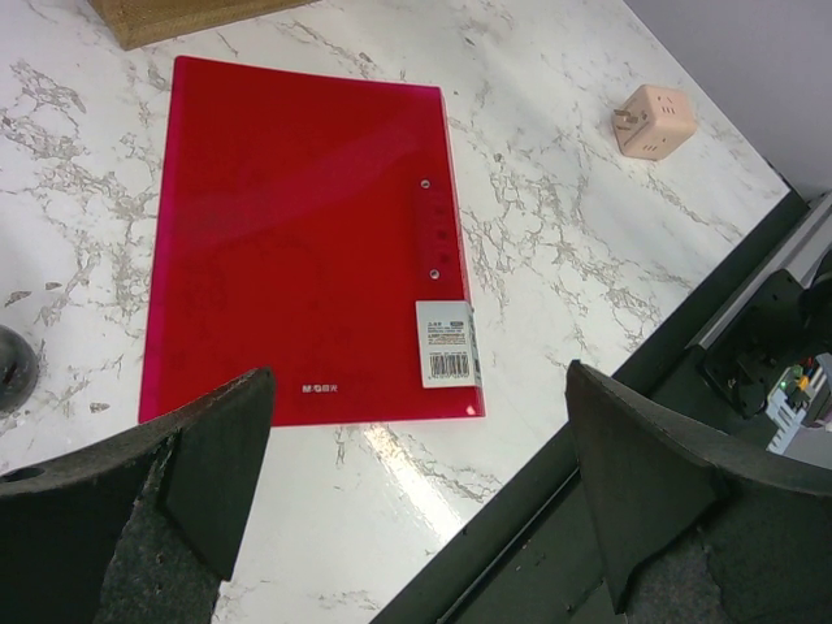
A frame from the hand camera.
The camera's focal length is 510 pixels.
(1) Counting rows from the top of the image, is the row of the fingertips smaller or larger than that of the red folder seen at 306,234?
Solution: The row number is larger for the fingertips.
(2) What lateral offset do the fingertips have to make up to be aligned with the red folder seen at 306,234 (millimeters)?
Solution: Should be 91 millimeters to the left.
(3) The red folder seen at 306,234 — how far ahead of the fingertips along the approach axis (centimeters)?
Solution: 22.7 centimeters more.
